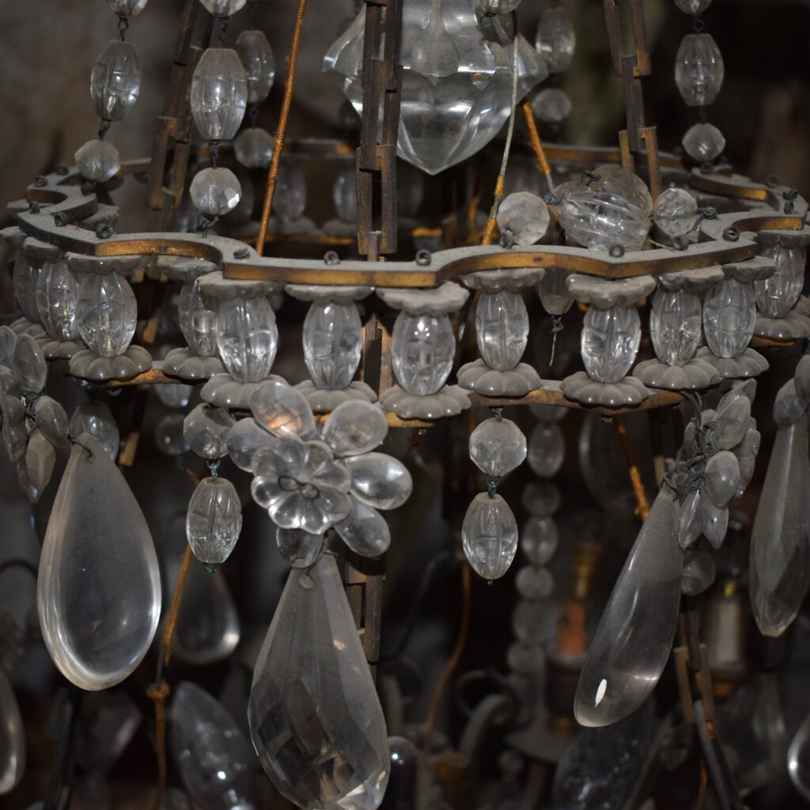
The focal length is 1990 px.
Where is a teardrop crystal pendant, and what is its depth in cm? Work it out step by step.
Position in the image: (97, 574)
Endpoints: (90, 436), (100, 688)
Apparent size = sqrt((100 - 90)**2 + (688 - 436)**2) = 252 px
Actual size ~ 8.8 cm
Distance from the camera = focal length * actual size / apparent size = 1990 * 8.8 / 252 = 69.5 cm
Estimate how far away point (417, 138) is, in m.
0.747
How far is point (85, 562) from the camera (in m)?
0.689
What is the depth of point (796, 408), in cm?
74.7
